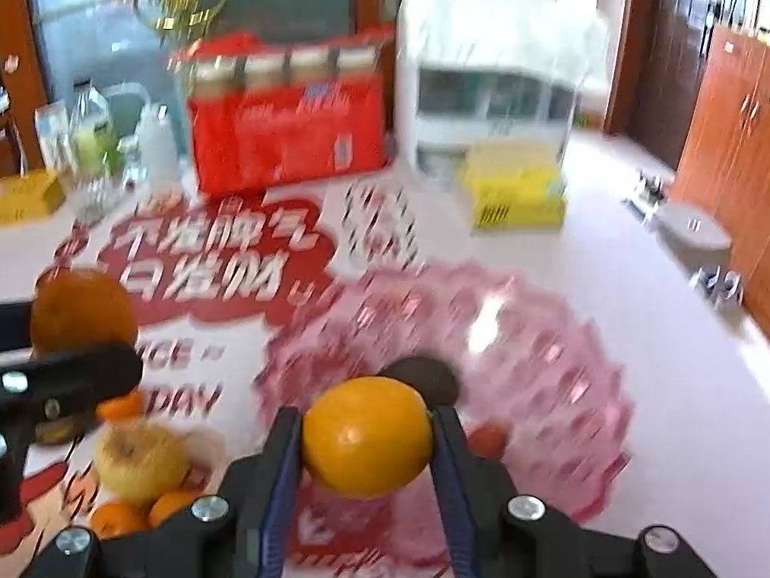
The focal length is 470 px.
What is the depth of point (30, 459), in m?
0.326
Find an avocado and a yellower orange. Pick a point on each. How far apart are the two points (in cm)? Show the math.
Avocado: pixel (429, 376), depth ≈ 34.8 cm
Yellower orange: pixel (368, 436), depth ≈ 10.2 cm
Offset across the image ≈ 5.5 cm
Depth offset = 34.8 - 10.2 = 24.6 cm
Straight-line distance = sqrt(offset across the image^2 + depth offset^2) = sqrt(5.5^2 + 24.6^2) = 25.2 cm
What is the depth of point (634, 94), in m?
2.641
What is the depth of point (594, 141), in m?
2.719
